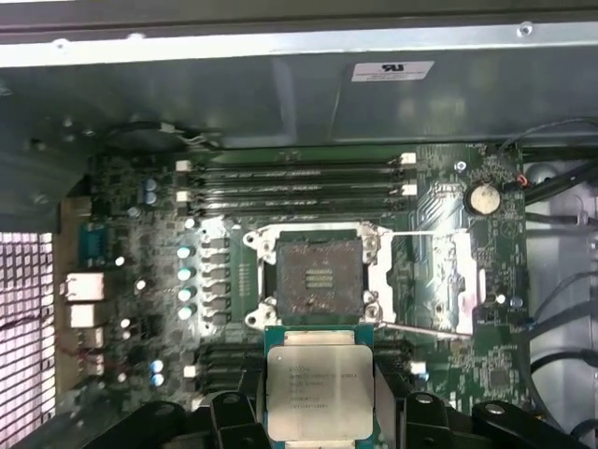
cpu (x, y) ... x=319, y=392
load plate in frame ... Yes
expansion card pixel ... Not in the image
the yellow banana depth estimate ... No yellow banana in view
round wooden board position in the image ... Not in the image
